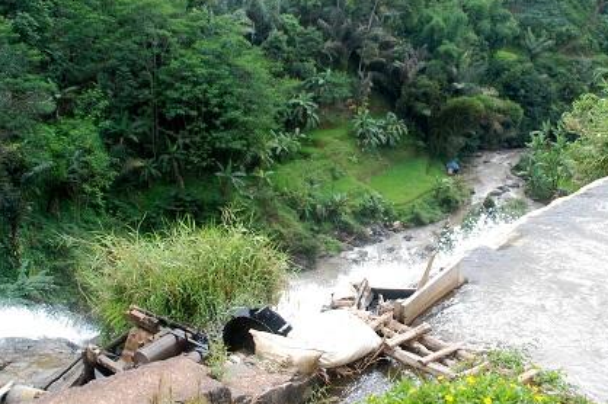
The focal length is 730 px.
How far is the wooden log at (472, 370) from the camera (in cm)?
443.2
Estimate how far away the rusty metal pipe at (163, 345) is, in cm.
469.1
